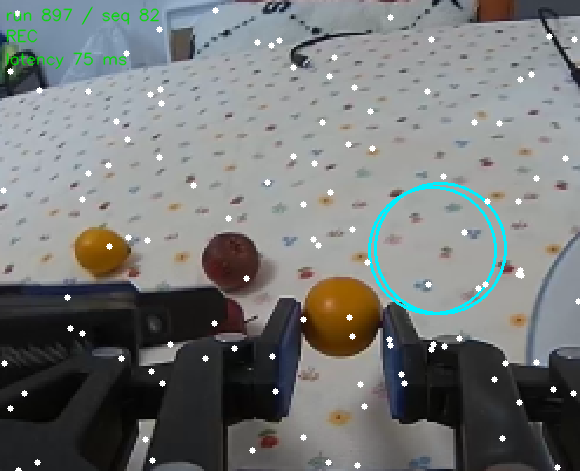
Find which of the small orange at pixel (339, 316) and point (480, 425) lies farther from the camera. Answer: the small orange at pixel (339, 316)
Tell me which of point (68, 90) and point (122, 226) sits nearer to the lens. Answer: point (122, 226)
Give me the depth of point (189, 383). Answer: 8 centimeters
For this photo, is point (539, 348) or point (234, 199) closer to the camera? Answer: point (539, 348)
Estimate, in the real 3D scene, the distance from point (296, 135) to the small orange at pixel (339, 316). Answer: 25 centimeters
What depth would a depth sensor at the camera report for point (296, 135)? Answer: 37 centimeters
